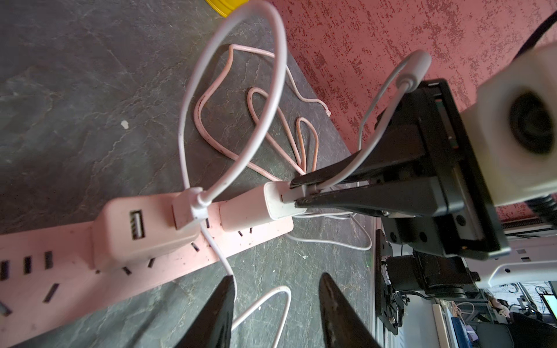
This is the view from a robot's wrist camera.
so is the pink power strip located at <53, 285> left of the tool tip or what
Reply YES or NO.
YES
